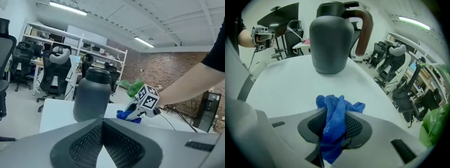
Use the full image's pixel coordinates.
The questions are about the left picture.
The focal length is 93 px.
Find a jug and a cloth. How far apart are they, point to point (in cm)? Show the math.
Jug: pixel (92, 95), depth ≈ 32.8 cm
Cloth: pixel (127, 116), depth ≈ 41.2 cm
Gap across the image ≈ 20.7 cm
Depth gap = 41.2 − 32.8 = 8.4 cm
Total distance = √(gap across the image² + depth gap²) = √(20.7² + 8.4²) = 22.3 cm
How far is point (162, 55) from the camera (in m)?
4.023
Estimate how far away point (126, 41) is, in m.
4.477
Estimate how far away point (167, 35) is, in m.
2.913
